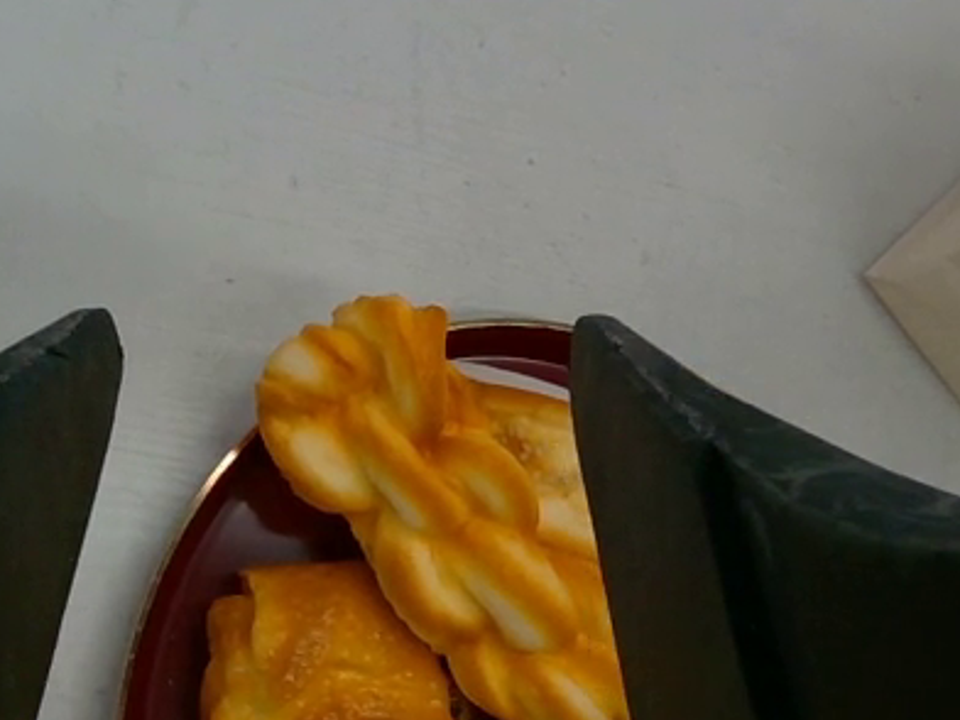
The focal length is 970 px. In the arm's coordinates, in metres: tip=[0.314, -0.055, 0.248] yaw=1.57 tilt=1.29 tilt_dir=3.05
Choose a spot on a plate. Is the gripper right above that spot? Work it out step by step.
Plate: pixel (248, 522)
Where the gripper would land: (190, 494)
Error right in the image ≈ 0.022 m
Error up in the image ≈ -0.007 m
Image right, in the arm's axes = (cos(yaw), sin(yaw)) = (cos(1.57), sin(1.57)) = (0.001, 1.000)
Image up, in the arm's axes = (-sin(yaw), cos(yaw)) = (-1.000, 0.001)
Move = error right · image right + error up · image up = 0.022 · (0.001, 1.000) + (-0.007) · (-1.000, 0.001) = (0.007, 0.022) m
New position = tip + move = (0.314, -0.055) + (0.007, 0.022) = (0.321, -0.033) m
Distance to move = √(0.007² + 0.022²) = 0.023 m
Lined up (within 0.02 m)? 0.023 ≥ 0.02, so no
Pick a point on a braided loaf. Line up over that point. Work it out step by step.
Braided loaf: pixel (454, 481)
Where the gripper would land: (190, 494)
Error right in the image ≈ 0.081 m
Error up in the image ≈ 0.003 m
Image right, in the arm's axes = (cos(yaw), sin(yaw)) = (cos(1.57), sin(1.57)) = (0.001, 1.000)
Image up, in the arm's axes = (-sin(yaw), cos(yaw)) = (-1.000, 0.001)
Move = error right · image right + error up · image up = 0.081 · (0.001, 1.000) + 0.003 · (-1.000, 0.001) = (-0.003, 0.081) m
New position = tip + move = (0.314, -0.055) + (-0.003, 0.081) = (0.311, 0.026) m
Distance to move = √((-0.003)² + 0.081²) = 0.081 m
Lined up already (within 0.02 m)? 0.081 ≥ 0.02, so no
